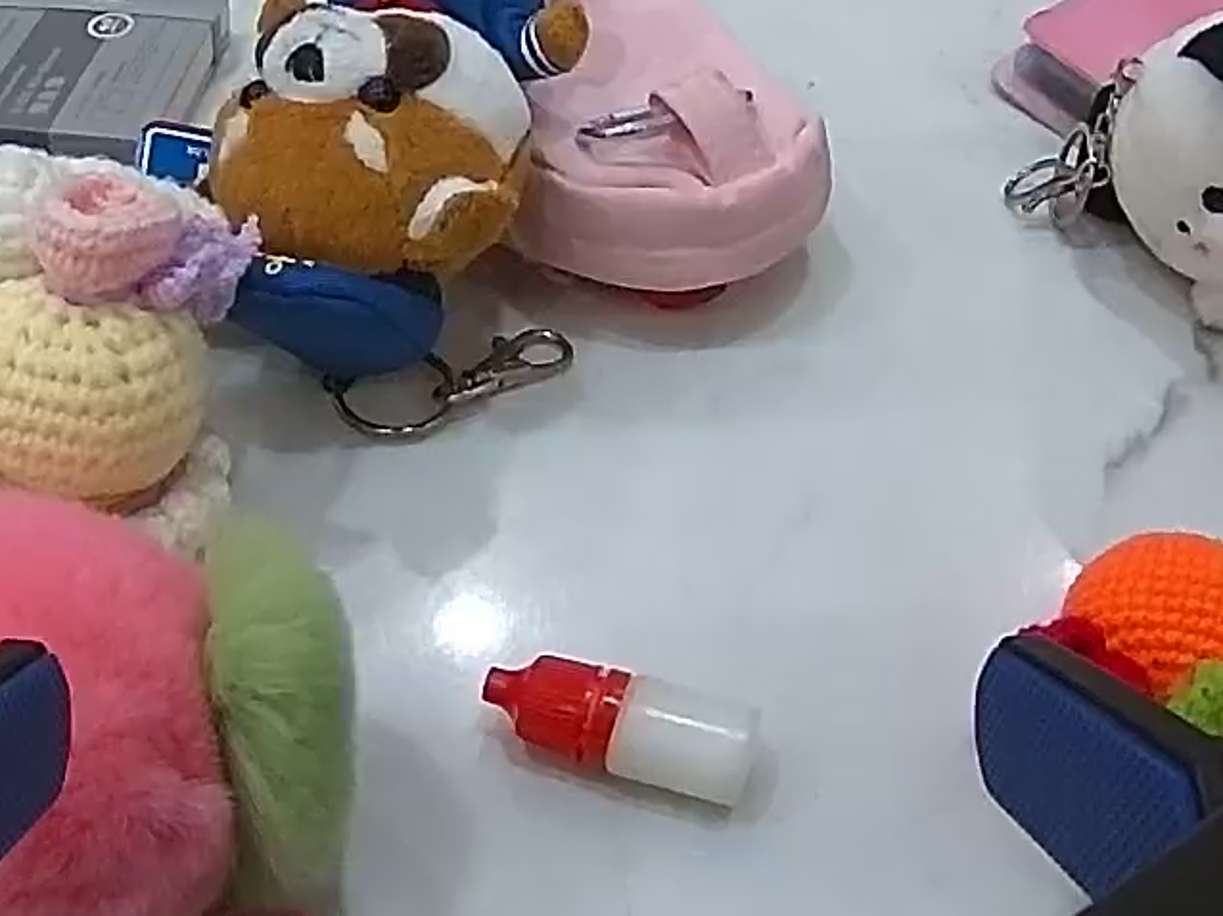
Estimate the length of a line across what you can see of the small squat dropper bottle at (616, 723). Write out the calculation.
Actual size ≈ 4.9 cm
Edges: (484, 688), (754, 760)
Apparent size = √((754 - 484)² + (760 - 688)²) = 279 px
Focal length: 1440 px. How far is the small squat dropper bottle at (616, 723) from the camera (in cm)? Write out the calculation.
Distance from the camera = focal length · actual size / apparent size = 1440 · 4.9 / 279 = 25.3 cm
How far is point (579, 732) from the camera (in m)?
0.243
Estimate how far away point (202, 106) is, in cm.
40.5
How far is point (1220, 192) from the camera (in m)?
0.326
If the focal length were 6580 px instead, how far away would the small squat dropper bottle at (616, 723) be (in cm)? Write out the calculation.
Distance from the camera = focal length · actual size / apparent size = 6580 · 4.9 / 279 = 115.6 cm
